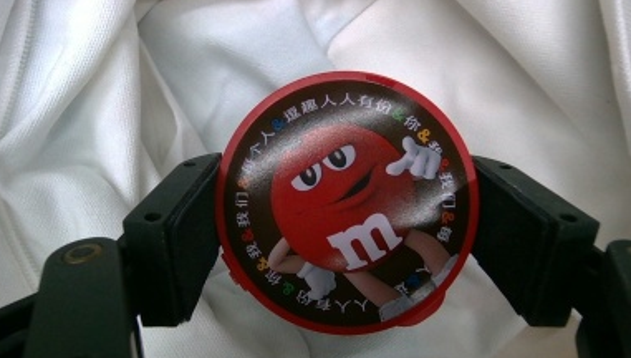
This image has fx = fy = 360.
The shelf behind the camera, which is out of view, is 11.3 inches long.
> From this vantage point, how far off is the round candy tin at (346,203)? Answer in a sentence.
The round candy tin at (346,203) sits 0.075 metres from the camera.
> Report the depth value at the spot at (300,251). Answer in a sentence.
The spot at (300,251) has a depth from the camera of 0.076 metres.
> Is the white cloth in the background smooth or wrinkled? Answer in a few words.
Wrinkled and draped in folds
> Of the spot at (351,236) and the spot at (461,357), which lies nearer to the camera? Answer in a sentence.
Comparing the spot at (351,236) and the spot at (461,357), the smaller distance from the camera belongs to the spot at (351,236).
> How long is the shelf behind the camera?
The shelf behind the camera is 11.3 inches long.
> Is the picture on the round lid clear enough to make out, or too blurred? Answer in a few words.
Clear enough to make out
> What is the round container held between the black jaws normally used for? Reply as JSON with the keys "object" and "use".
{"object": "round candy container", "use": "holding candy"}
